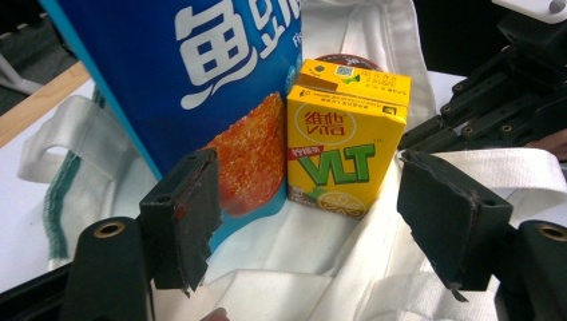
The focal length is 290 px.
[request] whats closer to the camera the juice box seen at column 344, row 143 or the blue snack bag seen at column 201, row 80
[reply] The blue snack bag, I think.
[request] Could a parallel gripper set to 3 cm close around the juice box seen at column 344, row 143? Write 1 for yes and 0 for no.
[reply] 0
